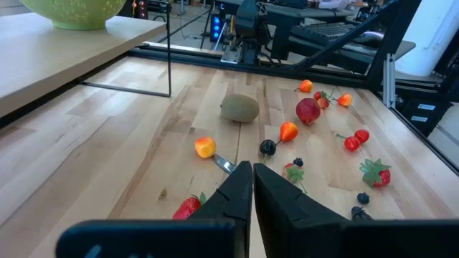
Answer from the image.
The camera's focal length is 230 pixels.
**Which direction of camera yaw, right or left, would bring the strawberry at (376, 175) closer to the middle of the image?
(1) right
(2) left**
(1) right

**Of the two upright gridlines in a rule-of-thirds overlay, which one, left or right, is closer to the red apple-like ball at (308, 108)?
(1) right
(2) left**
(1) right

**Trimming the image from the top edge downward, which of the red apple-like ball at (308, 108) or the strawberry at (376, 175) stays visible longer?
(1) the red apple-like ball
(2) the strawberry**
(2) the strawberry

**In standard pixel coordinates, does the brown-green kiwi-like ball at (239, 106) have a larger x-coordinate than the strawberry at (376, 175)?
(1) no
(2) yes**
(1) no

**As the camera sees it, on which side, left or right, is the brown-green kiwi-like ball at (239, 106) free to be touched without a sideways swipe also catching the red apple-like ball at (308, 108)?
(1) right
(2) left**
(2) left

